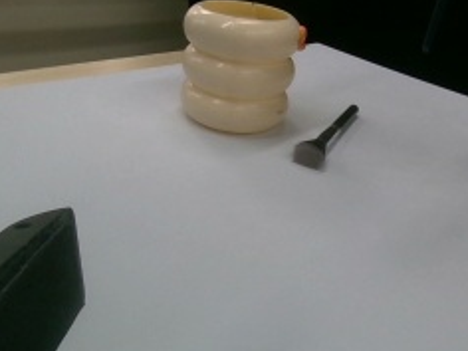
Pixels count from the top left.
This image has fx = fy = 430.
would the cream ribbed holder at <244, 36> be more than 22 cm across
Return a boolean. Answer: False
